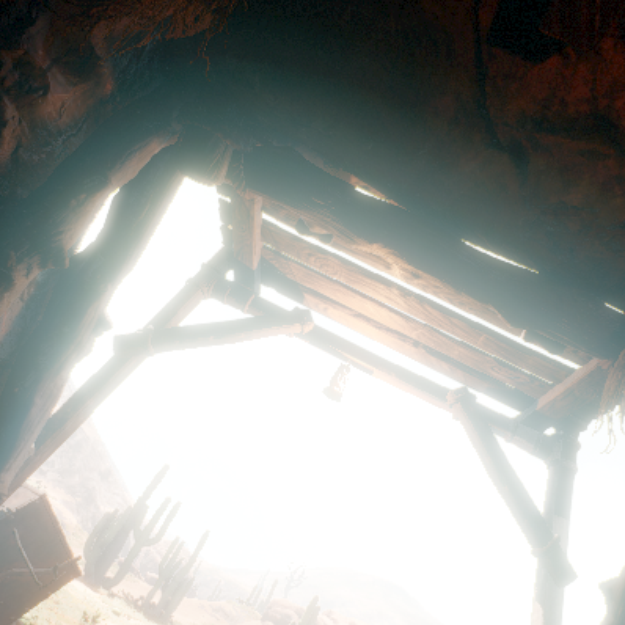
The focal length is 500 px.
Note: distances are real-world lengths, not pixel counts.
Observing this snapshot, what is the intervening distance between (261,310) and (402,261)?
2.65 meters

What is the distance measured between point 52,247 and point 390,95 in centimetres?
233

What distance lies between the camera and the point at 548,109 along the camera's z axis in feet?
9.19

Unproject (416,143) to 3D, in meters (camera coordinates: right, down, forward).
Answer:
(0.71, -1.13, 3.36)

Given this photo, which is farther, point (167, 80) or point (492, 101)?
point (167, 80)

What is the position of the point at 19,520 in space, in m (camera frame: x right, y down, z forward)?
(-2.87, 2.06, 5.13)

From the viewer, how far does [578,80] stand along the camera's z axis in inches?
103

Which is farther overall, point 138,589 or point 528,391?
point 138,589

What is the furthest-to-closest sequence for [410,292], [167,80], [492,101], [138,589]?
[138,589] → [410,292] → [167,80] → [492,101]

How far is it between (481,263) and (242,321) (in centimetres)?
299

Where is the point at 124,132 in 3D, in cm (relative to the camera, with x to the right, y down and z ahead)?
(-129, -125, 362)

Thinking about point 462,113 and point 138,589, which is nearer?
point 462,113

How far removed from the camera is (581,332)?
357 cm

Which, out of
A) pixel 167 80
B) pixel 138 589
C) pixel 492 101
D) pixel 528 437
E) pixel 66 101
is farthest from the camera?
pixel 138 589

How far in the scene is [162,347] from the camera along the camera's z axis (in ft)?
18.4

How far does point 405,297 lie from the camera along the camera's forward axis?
16.9 feet

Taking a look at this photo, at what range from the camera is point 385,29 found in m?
2.94

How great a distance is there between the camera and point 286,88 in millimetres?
3465

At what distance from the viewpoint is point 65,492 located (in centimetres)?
4806

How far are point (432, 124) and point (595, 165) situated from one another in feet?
3.34

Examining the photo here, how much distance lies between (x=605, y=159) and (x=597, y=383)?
2.49 metres

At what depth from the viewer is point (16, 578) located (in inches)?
200

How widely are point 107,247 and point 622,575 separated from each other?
4560mm
